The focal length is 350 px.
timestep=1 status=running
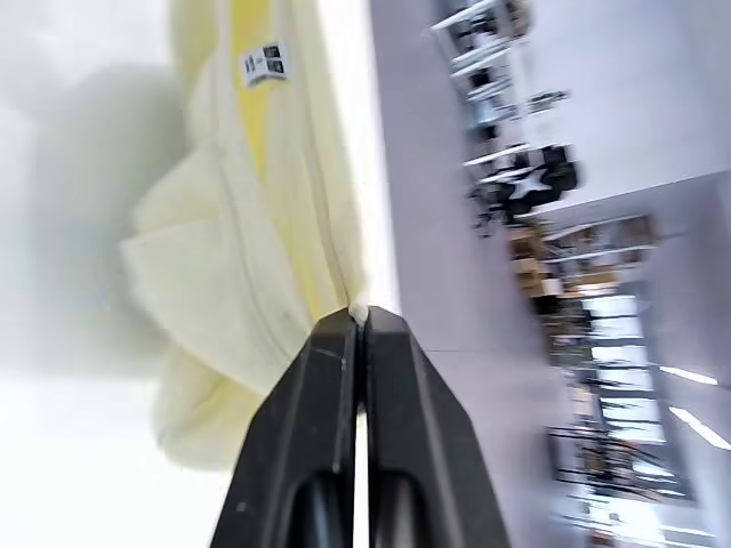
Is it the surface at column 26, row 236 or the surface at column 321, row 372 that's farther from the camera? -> surface at column 26, row 236
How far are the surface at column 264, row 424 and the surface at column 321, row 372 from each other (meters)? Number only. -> 0.013
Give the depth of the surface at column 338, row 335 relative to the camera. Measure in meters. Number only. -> 0.074
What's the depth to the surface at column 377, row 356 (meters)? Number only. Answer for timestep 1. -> 0.068
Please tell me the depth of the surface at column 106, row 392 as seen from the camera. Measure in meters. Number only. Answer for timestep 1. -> 0.203
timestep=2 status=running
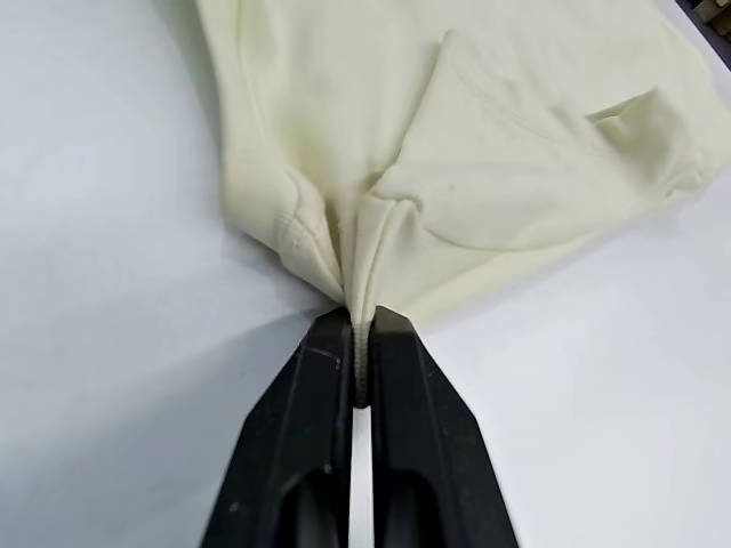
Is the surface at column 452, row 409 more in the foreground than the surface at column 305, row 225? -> yes
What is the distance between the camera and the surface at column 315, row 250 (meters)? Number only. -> 0.087
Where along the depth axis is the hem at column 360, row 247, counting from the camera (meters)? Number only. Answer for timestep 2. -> 0.091
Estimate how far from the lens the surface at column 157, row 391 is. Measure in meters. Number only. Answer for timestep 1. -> 0.219
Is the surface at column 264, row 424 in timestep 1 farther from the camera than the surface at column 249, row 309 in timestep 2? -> no
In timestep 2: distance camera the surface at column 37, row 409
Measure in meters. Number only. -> 0.070
